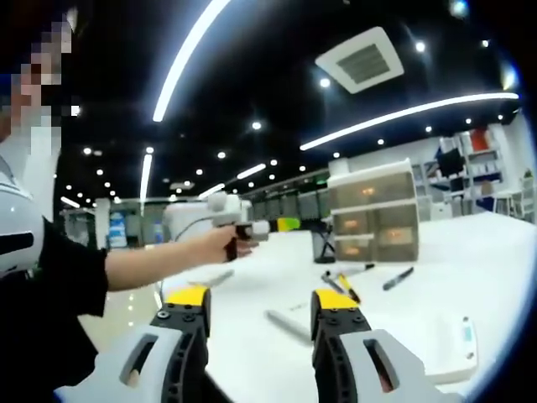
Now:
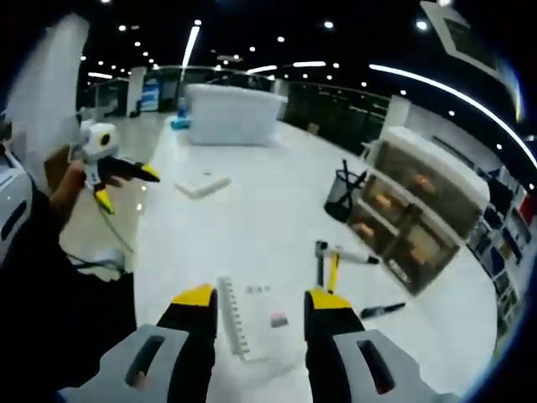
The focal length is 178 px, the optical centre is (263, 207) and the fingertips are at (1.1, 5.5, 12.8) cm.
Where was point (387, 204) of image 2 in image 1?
[354, 224]
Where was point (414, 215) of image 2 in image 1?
[374, 215]
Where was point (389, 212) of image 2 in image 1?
[359, 228]
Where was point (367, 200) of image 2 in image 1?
[341, 232]
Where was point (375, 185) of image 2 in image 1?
[340, 220]
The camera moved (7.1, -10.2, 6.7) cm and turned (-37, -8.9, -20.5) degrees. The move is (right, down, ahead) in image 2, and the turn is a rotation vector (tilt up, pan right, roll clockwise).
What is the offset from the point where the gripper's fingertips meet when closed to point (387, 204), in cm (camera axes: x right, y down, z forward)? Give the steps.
Same point in image 1: (354, 224)
Lens distortion: too large to triangulate
Depth ≈ 26.3 cm
Right of the camera ≈ 22.0 cm
Down from the camera ≈ -0.6 cm
Offset = (right, down, depth) - fingertips = (22.0, -0.6, 26.3) - (1.1, 5.5, 12.8) = (20.9, -6.1, 13.5) cm
Would closing now pinch that exact spot? no
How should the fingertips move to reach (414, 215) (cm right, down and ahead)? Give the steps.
Same point in image 1: (374, 215)
Lens distortion: too large to triangulate
Depth ≈ 21.6 cm
Right of the camera ≈ 24.8 cm
Down from the camera ≈ 1.2 cm
Offset = (right, down, depth) - fingertips = (24.8, 1.2, 21.6) - (1.1, 5.5, 12.8) = (23.7, -4.3, 8.8) cm
Would closing now pinch that exact spot? no
